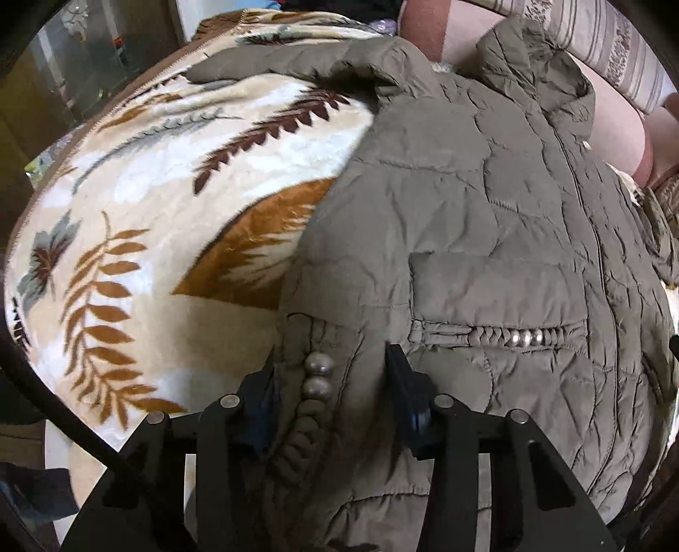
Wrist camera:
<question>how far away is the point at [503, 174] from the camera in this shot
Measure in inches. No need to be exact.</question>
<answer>Around 7 inches.</answer>
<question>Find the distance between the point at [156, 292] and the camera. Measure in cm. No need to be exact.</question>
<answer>It's roughly 14 centimetres from the lens.</answer>
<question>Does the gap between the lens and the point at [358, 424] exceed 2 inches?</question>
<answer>Yes.</answer>
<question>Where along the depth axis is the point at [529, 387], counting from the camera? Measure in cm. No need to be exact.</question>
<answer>It's roughly 11 centimetres from the lens.</answer>
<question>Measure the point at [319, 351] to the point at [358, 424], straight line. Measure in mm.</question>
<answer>I get 34 millimetres.</answer>
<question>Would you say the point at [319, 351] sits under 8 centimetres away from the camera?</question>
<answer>No.</answer>
